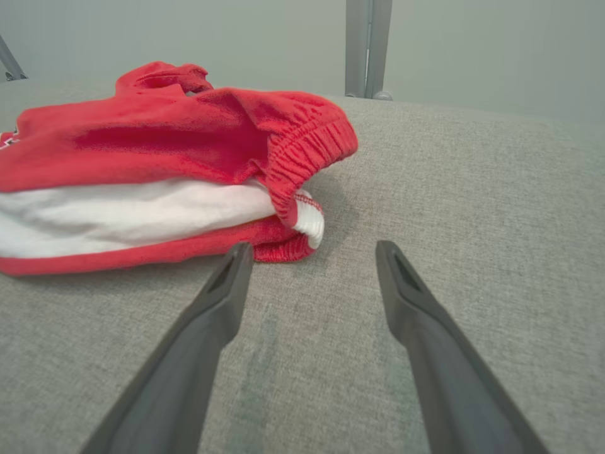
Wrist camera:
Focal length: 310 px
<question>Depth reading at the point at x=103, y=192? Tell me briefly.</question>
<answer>Close to 13.1 centimetres.</answer>
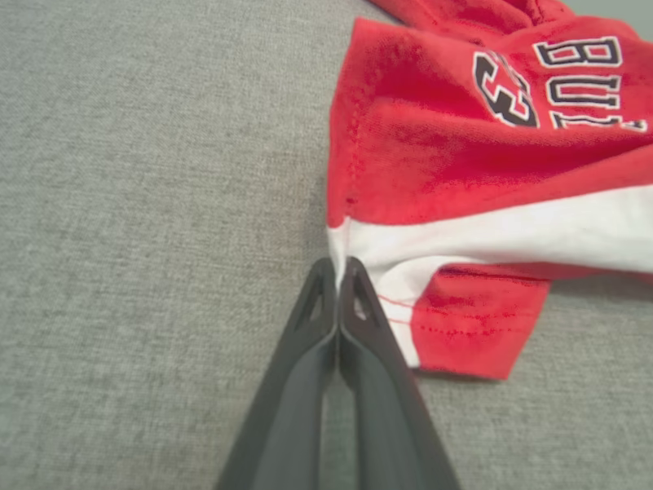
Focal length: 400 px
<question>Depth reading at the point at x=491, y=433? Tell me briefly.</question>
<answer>Close to 8.9 centimetres.</answer>
